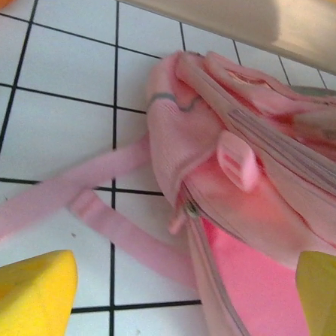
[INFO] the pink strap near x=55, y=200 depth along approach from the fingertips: 13.9 centimetres
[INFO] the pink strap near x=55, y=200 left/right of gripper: left
